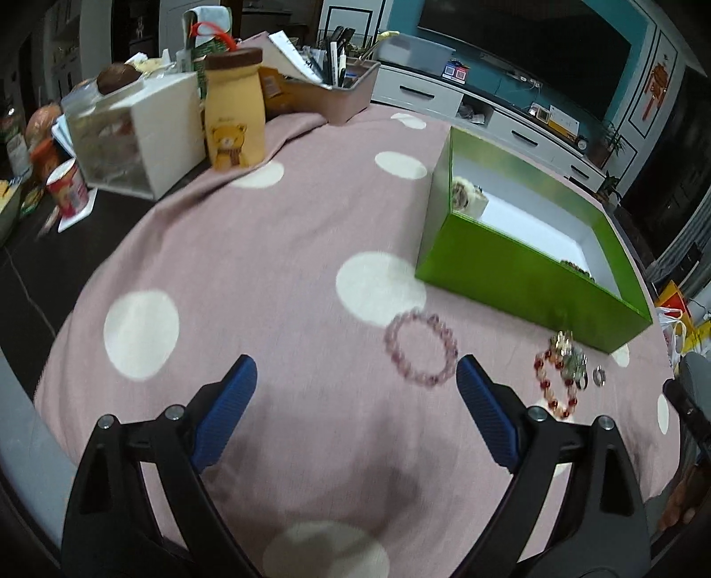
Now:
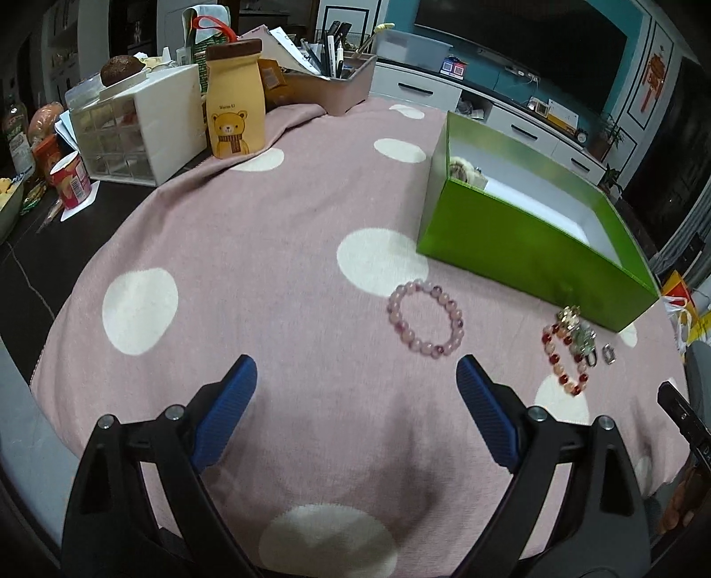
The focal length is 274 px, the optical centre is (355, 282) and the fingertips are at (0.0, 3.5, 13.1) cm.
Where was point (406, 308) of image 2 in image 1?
[403, 338]
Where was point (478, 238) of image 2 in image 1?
[477, 268]
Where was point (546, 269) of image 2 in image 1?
[542, 295]
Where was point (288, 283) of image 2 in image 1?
[287, 311]
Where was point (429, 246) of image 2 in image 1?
[428, 272]
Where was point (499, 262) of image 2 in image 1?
[496, 290]
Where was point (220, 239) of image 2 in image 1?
[220, 261]
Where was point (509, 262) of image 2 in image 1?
[507, 290]
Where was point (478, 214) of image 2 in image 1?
[478, 246]
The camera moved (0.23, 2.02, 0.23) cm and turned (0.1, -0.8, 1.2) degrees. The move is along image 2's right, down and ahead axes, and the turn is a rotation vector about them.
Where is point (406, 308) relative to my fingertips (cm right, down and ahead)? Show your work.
In image 1: (403, 338)
Lens distortion: small
Corrected for the turn = (403, 338) rotated by (-0.1, 0.8, -1.2) degrees = (408, 338)
Shift in y = 338 − 308 = 30 px
Pixels from centre = 338 − 282 = 56 px
Depth = (focal length × move down − pixels from centre × move ahead) ÷ shift = (274 × 2.02 − 56 × 0.23) ÷ 30 = (553.48 − 12.88) ÷ 30 = 540.6 ÷ 30 = 18.0 cm
Right of the camera = (x − centre x) × depth ÷ focal length = (406 − 355) × 18.0 ÷ 274 = 3.4 cm
Down from the camera = (y − centre y) × depth ÷ focal length = (308 − 282) × 18.0 ÷ 274 = 1.7 cm
Offset = (right, down, depth) − fingertips = (3.4, 1.7, 18.0) − (0.0, 3.5, 13.1) = (3.4, -1.8, 4.9) cm
Between the fingers? no
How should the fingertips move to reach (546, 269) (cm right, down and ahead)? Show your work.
In image 1: (542, 295)
Lens distortion: too large to triangulate
Depth ≈ 18.4 cm
Right of the camera ≈ 15.6 cm
Down from the camera ≈ -1.0 cm
Offset = (right, down, depth) − fingertips = (15.6, -1.0, 18.4) − (0.0, 3.5, 13.1) = (15.6, -4.5, 5.3) cm
Between the fingers? no
